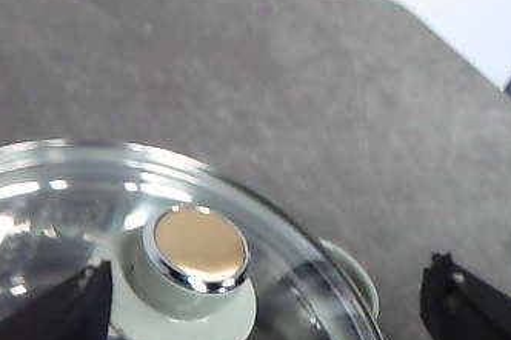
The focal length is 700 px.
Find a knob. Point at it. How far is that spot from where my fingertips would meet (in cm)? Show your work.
Where the fingertips would meet: pixel (269, 280), depth ≈ 13.3 cm
Knob: pixel (197, 250), depth ≈ 27.5 cm
Ahead = object depth - fingertip depth = 27.5 - 13.3 = 14.2 cm
Right of the fingertips ≈ -2.8 cm
Down from the fingertips ≈ 1.7 cm
Total distance = sqrt(ahead^2 + right^2 + down^2) = sqrt(14.2^2 + (-2.8)^2 + 1.7^2) = 14.6 cm
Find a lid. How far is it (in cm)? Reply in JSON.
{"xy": [40, 246], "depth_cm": 36.0}
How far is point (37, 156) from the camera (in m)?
0.364
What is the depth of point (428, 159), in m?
0.813
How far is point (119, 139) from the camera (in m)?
0.615
